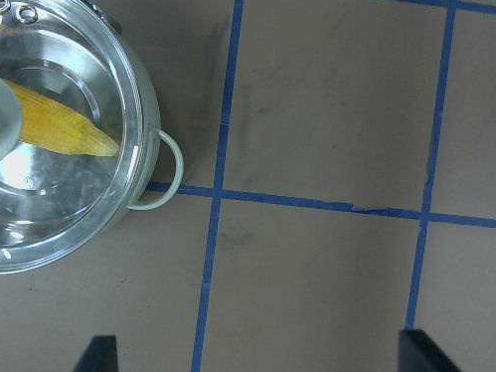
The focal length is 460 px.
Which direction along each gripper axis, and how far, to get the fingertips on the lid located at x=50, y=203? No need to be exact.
left: 7 inches; up: 0 inches; forward: 11 inches
